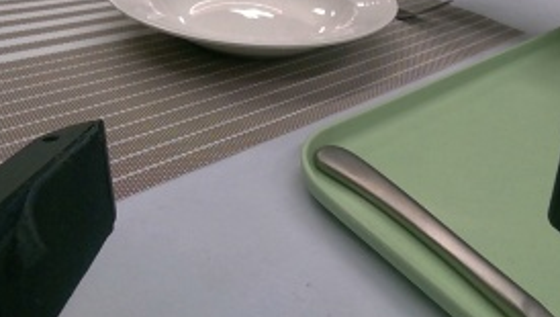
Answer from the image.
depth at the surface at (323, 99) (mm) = 274
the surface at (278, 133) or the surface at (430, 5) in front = surface at (278, 133)
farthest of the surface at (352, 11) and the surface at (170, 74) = surface at (352, 11)
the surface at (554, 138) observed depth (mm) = 257
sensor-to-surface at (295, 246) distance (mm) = 181
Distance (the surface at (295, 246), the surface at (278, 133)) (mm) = 77
